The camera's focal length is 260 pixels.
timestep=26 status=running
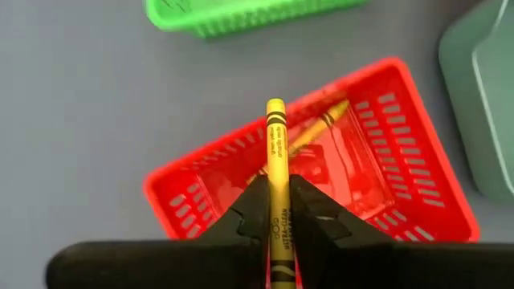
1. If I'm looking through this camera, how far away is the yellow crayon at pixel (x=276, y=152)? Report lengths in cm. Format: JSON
{"result_cm": 9.9}
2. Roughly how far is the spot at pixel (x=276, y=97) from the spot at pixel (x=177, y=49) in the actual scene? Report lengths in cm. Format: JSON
{"result_cm": 8.0}
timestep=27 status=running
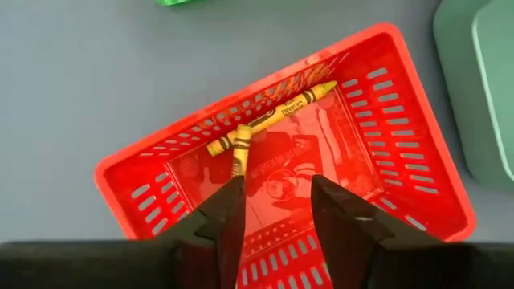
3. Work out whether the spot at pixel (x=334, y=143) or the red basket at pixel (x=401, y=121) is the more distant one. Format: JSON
{"result": "spot at pixel (x=334, y=143)"}
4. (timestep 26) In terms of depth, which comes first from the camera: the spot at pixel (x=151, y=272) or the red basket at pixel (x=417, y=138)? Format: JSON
{"result": "spot at pixel (x=151, y=272)"}
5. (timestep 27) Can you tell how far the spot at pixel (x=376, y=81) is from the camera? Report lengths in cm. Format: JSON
{"result_cm": 14.0}
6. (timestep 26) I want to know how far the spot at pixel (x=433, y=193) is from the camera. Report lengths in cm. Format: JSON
{"result_cm": 15.3}
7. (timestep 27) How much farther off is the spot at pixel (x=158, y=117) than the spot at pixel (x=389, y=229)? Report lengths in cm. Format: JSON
{"result_cm": 10.8}
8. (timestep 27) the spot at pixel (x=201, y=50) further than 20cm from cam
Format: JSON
{"result": false}
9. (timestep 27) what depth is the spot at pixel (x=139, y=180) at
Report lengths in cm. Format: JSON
{"result_cm": 13.5}
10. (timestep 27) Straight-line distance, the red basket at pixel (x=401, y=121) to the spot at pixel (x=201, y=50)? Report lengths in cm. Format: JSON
{"result_cm": 12.5}
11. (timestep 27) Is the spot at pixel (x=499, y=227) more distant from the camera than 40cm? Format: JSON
{"result": false}
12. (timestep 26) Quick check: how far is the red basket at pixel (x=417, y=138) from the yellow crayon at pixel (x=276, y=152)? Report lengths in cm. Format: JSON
{"result_cm": 9.5}
